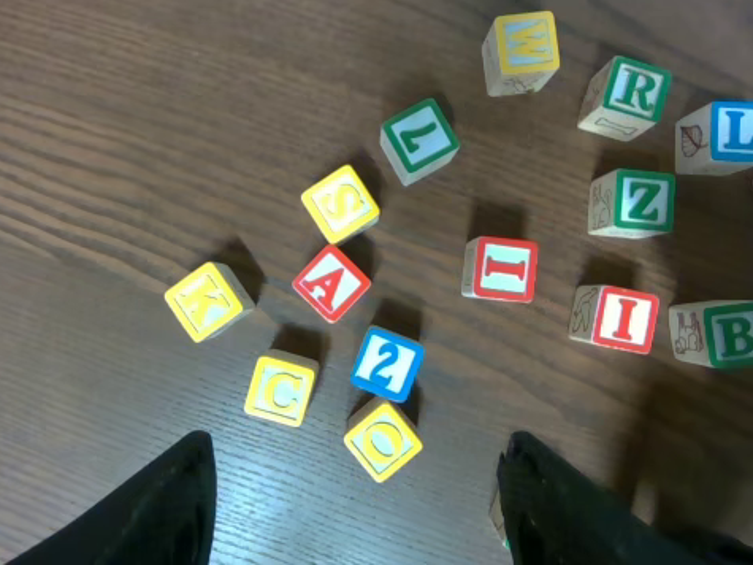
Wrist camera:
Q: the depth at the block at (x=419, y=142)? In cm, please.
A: 25.7
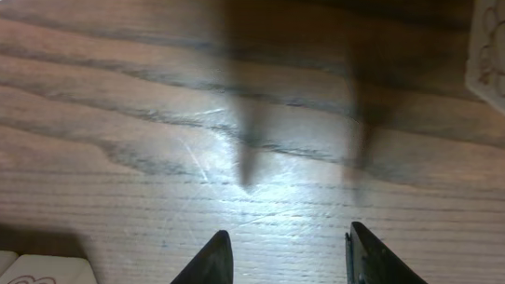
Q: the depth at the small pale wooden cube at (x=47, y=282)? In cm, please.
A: 12.5
